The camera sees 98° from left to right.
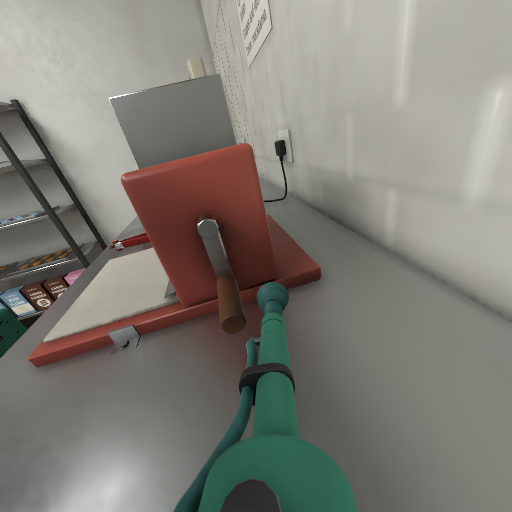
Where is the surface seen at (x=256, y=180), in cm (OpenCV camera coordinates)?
(0.1, -8.4, 24.5)

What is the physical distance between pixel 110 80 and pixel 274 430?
2066mm

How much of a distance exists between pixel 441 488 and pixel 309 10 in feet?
1.931

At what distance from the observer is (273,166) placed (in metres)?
0.834

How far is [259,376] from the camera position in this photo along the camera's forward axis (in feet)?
0.353

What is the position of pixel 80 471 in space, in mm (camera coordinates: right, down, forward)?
(-140, 172, 177)

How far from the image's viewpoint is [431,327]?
21.9cm

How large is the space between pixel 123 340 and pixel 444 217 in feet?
1.364

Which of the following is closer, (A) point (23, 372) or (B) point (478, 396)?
(B) point (478, 396)

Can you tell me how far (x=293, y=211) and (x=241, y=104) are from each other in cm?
78.3

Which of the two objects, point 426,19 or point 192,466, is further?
point 426,19

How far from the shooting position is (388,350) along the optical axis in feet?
0.682

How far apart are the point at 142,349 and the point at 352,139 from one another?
430 mm

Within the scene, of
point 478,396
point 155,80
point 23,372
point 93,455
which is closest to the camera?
point 478,396

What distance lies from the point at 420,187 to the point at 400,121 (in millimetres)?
81

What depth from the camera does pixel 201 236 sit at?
23.8cm

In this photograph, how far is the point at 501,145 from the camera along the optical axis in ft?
0.585

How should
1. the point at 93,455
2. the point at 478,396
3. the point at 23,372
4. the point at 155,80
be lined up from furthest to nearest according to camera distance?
1. the point at 155,80
2. the point at 23,372
3. the point at 93,455
4. the point at 478,396

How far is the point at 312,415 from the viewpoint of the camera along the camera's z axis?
17.6cm

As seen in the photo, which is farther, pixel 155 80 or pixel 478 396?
pixel 155 80

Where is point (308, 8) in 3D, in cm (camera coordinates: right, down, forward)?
(8.7, -40.8, 36.4)

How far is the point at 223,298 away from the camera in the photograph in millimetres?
222

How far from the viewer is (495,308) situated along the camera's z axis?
0.218 metres
